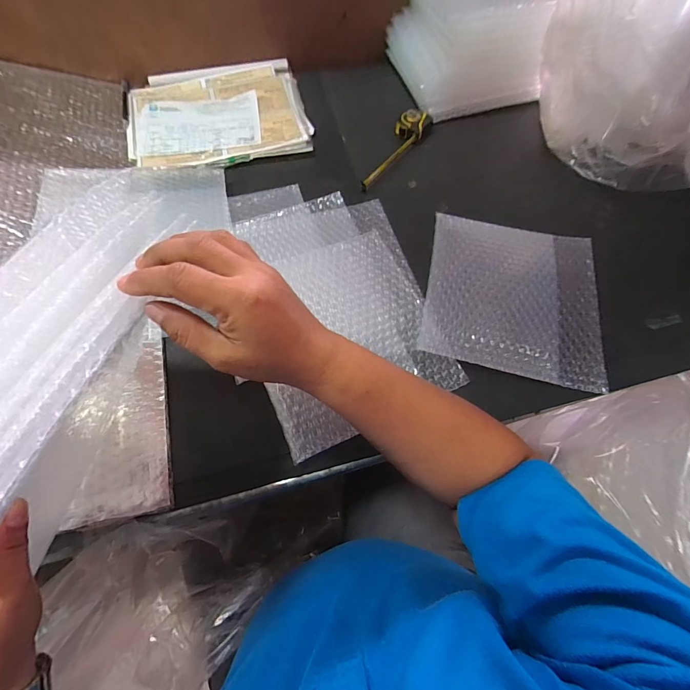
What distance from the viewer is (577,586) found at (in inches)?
7.99

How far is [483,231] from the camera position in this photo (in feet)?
1.758

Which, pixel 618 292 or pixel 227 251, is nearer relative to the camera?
pixel 227 251

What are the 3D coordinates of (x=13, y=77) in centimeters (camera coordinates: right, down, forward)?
(-58.0, -46.7, 63.1)

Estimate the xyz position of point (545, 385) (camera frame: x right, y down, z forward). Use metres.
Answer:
(0.241, 0.049, 0.434)

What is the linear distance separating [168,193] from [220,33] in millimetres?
403

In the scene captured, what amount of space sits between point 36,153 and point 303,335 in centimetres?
62.1

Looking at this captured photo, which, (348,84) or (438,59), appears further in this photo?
(348,84)

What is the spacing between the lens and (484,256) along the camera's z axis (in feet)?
1.653

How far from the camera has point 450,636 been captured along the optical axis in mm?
211

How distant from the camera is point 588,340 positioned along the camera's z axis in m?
0.455

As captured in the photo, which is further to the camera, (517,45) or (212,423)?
(517,45)

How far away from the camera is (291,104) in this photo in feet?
2.273

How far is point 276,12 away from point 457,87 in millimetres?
376

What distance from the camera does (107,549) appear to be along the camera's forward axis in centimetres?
36.3

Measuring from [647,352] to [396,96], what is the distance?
0.673m

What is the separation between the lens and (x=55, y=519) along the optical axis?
31.7 cm

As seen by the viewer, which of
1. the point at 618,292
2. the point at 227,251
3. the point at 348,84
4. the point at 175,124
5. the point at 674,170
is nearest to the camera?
the point at 227,251

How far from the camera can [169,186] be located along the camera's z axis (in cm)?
55.8

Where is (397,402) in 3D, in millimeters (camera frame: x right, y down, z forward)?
(39, 42, 267)

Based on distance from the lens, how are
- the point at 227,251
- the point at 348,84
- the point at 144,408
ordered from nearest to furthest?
the point at 227,251 < the point at 144,408 < the point at 348,84

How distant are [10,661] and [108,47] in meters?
0.911

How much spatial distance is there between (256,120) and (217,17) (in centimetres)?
20.9
